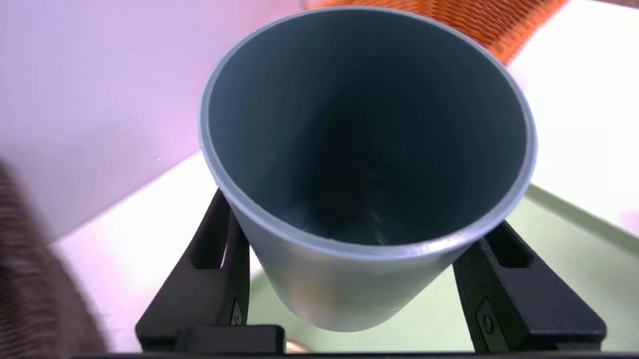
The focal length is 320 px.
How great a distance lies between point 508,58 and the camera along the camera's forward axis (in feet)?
0.875

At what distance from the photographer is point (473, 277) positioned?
92mm

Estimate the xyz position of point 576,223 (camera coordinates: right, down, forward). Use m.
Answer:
(0.200, 0.032, 0.248)

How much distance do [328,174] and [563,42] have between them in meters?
0.442

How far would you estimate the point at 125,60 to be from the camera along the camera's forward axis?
254 millimetres

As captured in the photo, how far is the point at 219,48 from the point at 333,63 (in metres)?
0.242

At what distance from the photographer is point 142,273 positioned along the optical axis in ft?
0.863

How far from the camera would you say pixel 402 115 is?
0.110 meters

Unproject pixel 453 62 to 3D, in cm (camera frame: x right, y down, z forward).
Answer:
(3.6, -3.2, 8.6)

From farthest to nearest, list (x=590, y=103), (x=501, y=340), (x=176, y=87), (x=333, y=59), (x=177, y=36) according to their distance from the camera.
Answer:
(x=590, y=103)
(x=176, y=87)
(x=177, y=36)
(x=333, y=59)
(x=501, y=340)

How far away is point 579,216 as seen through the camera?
0.247 m

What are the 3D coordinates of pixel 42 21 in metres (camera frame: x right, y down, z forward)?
(-0.182, -0.105, 0.210)

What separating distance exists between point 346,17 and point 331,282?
7.2cm

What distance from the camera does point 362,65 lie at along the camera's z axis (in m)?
0.103

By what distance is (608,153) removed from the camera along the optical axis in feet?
0.947

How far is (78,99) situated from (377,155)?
0.245 meters

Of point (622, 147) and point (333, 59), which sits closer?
point (333, 59)

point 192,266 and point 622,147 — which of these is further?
point 622,147

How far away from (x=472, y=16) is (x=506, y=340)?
43.5 cm

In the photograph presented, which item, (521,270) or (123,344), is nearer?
(521,270)

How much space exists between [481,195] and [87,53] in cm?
27.9

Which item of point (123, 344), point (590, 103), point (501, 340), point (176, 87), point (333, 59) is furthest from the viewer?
point (590, 103)

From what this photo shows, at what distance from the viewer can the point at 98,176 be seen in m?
0.288
